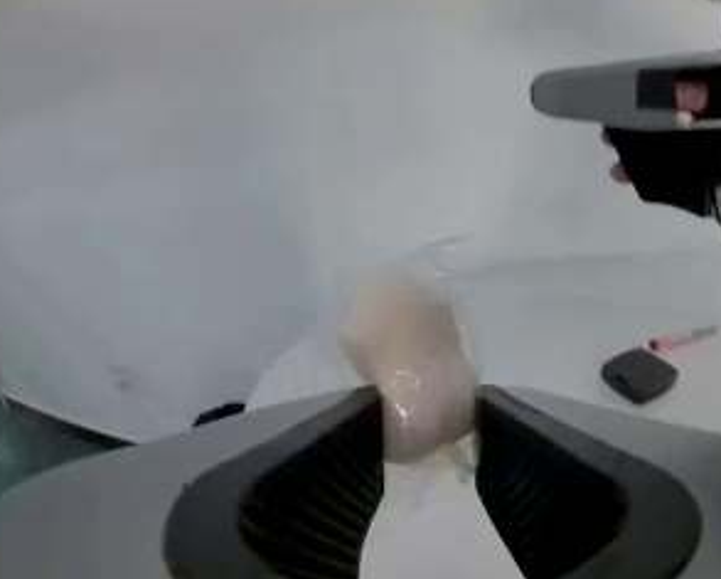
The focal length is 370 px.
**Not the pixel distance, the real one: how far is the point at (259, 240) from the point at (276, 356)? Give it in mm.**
That's roughly 307 mm.

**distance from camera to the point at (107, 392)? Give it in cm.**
About 129 cm from the camera.

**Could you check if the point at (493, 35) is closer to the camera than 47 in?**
Yes

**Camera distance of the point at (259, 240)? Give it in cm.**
85 cm or so.

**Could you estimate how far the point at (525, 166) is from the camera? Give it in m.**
Its depth is about 0.64 m.

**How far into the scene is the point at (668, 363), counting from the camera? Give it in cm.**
Maybe 34 cm.

